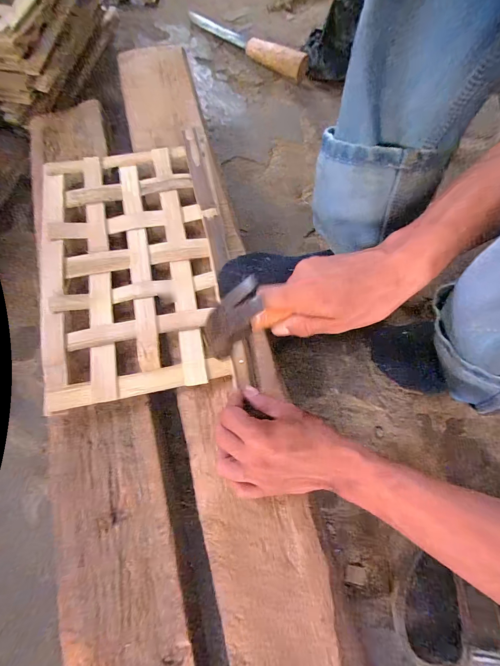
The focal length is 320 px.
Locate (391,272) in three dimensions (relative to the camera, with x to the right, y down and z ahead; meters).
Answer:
(0.109, -0.046, 0.241)

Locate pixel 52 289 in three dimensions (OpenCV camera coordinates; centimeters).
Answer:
(-23.9, -5.3, 38.2)

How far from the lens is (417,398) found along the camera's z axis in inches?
15.75

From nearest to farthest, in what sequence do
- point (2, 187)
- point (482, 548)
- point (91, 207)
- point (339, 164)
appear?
point (482, 548)
point (339, 164)
point (91, 207)
point (2, 187)

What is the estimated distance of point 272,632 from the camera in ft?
0.911

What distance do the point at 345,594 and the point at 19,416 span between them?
1.400 ft

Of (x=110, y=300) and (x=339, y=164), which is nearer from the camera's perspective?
(x=339, y=164)

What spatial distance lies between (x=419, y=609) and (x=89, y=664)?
1.028 feet

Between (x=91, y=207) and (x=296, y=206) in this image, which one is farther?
(x=296, y=206)

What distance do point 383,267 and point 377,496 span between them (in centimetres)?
18.7

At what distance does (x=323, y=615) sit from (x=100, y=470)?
0.825 ft

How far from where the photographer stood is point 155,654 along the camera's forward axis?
278 millimetres

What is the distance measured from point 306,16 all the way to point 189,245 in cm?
70.1

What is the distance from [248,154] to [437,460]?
1.812 ft

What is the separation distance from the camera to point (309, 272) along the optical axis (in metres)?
0.259

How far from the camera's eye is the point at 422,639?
303 millimetres

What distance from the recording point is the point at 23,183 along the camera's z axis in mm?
494

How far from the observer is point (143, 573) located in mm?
299

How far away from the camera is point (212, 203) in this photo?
1.384ft

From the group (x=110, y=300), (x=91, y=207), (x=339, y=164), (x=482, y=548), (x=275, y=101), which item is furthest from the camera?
(x=275, y=101)

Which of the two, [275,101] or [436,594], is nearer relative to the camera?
[436,594]

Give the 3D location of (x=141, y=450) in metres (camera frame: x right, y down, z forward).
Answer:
(-0.115, 0.125, 0.336)

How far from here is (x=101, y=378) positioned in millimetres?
344
